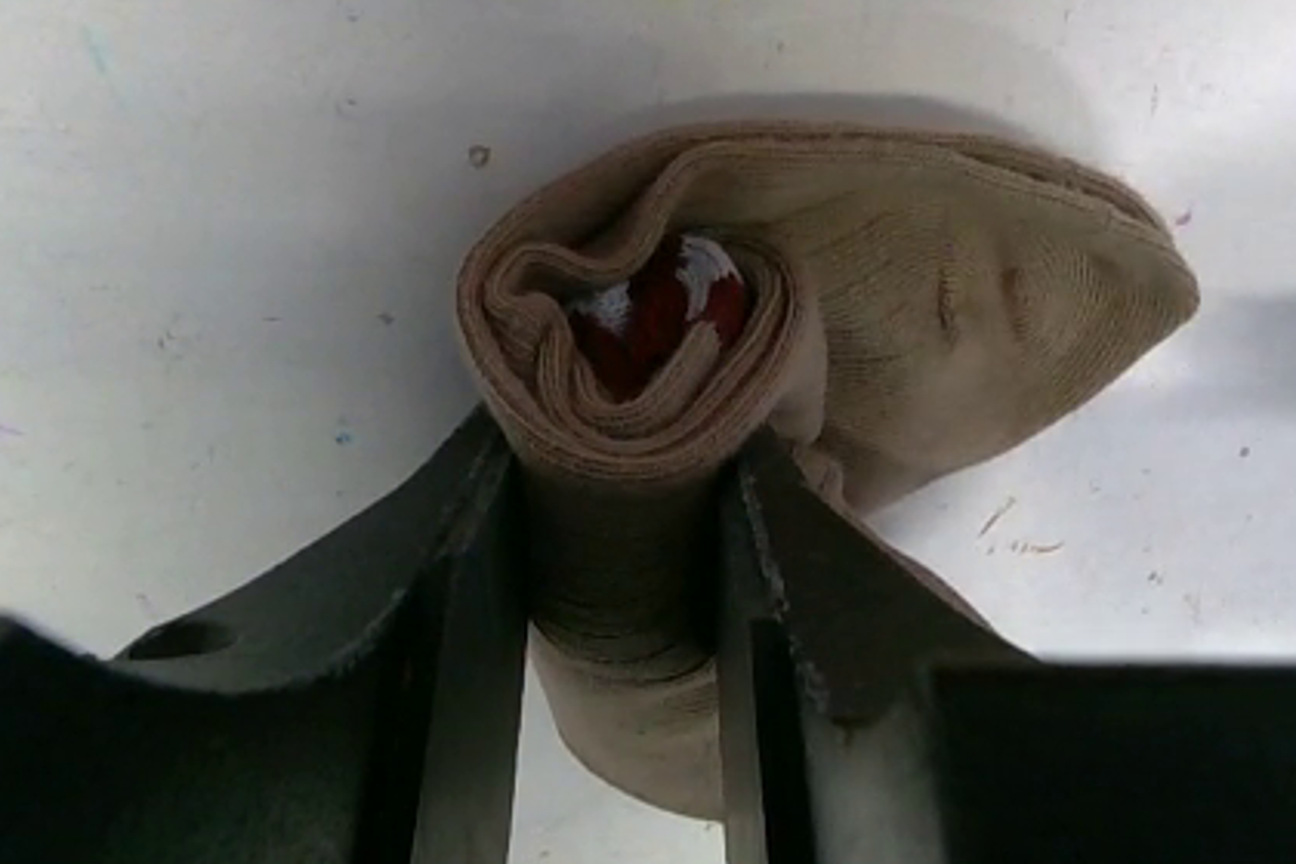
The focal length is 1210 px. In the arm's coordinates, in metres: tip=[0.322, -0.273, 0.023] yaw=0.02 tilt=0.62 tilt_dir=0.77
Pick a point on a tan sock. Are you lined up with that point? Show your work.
Tan sock: pixel (930, 270)
Going straight down, the gripper lands at: (629, 419)
Error right in the image ≈ 0.048 m
Error up in the image ≈ 0.008 m
Image right, in the arm's axes = (cos(yaw), sin(yaw)) = (cos(0.02), sin(0.02)) = (1.000, 0.020)
Image up, in the arm's axes = (-sin(yaw), cos(yaw)) = (-0.020, 1.000)
Move = error right × image right + error up × image up = 0.048 × (1.000, 0.020) + 0.008 × (-0.020, 1.000) = (0.048, 0.009) m
New position = tip + move = (0.322, -0.273) + (0.048, 0.009) = (0.370, -0.264) m
Length of the move = √(0.048² + 0.009²) = 0.049 m
Lined up (within 0.02 m)? 0.049 ≥ 0.02, so no
